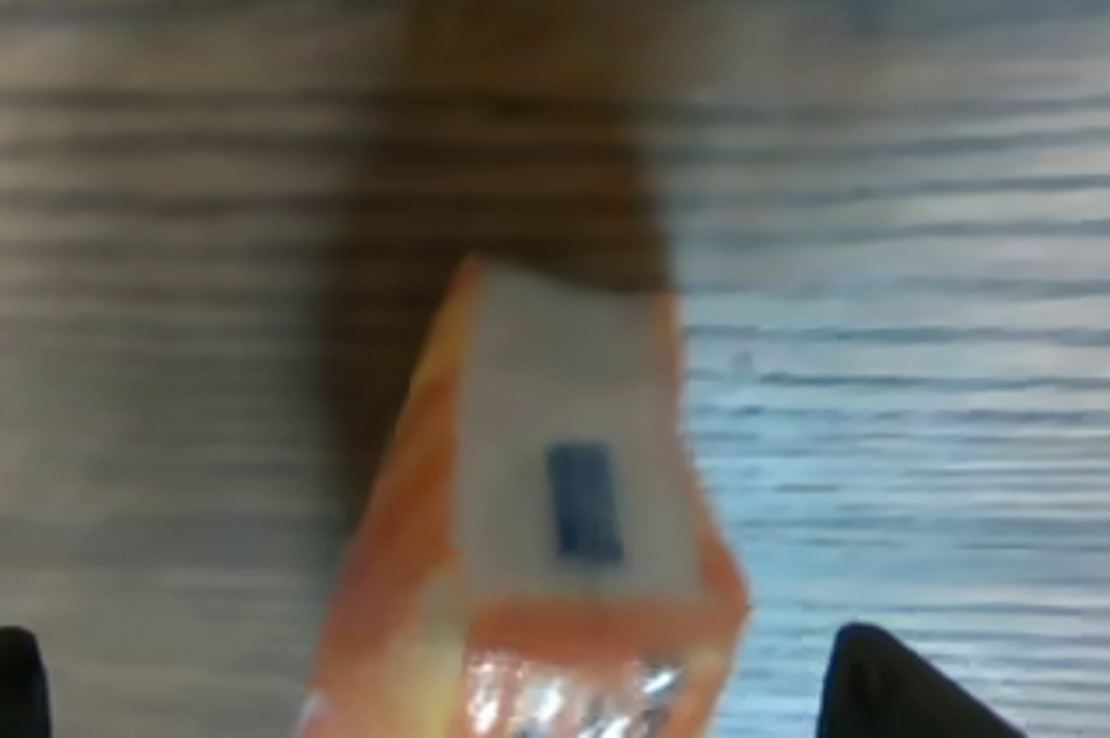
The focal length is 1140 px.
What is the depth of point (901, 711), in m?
0.076
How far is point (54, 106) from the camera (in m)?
0.124
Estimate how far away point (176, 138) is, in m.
0.124
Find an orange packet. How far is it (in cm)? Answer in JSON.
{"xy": [537, 603], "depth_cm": 9.1}
